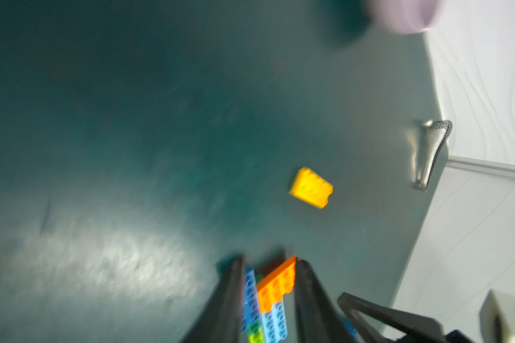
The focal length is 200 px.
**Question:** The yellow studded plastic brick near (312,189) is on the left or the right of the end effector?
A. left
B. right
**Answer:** B. right

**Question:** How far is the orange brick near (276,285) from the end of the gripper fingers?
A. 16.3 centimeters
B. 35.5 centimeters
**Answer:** A. 16.3 centimeters

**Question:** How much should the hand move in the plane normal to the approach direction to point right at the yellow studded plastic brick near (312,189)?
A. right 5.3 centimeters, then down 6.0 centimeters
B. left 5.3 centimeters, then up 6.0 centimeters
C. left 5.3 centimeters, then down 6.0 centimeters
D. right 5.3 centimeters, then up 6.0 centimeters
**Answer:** A. right 5.3 centimeters, then down 6.0 centimeters

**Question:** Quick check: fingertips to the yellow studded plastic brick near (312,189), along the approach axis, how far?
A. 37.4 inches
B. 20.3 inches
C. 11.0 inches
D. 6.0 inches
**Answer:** D. 6.0 inches

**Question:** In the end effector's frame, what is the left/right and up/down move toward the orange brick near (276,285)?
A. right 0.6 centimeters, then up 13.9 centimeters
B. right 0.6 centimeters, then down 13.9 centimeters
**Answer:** B. right 0.6 centimeters, then down 13.9 centimeters

